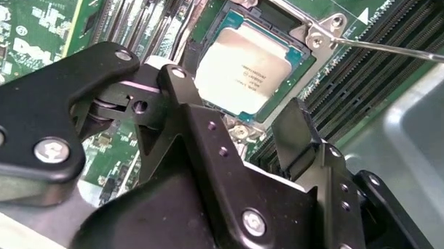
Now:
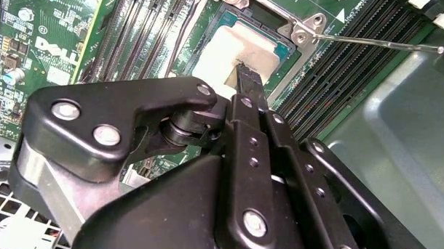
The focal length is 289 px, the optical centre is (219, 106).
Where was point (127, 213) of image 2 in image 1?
on the gripper
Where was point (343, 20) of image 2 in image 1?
[366, 21]
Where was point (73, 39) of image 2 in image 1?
[56, 41]
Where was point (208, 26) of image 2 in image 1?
[210, 27]
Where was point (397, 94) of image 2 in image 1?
[423, 104]
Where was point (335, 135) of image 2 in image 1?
[349, 148]
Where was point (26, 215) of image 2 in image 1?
hidden
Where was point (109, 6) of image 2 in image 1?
[94, 5]
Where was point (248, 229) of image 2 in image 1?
on the gripper
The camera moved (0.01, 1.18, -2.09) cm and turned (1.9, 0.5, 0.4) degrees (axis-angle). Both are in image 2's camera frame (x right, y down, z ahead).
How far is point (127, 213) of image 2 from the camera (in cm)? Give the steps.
In image 1: it moves with the camera, so can't triangulate
Depth: about 5.8 cm
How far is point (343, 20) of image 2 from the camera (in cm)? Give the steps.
In image 1: (366, 21)
Lens distortion: small
With the camera's turn undone = (366, 21) rotated by (-1.9, -0.5, -0.4) degrees = (361, 31)
Parallax in x = 361 - 343 = 18 px
Pixels from centre = 361 - 219 = 142 px
Depth = (focal length * move right - pixels from centre * move ahead) / parallax = (289 * 0.01 - 142 * (-2.09)) / 18 = (2.89 - (-296.78)) / 18 = 299.67 / 18 = 16.6 cm
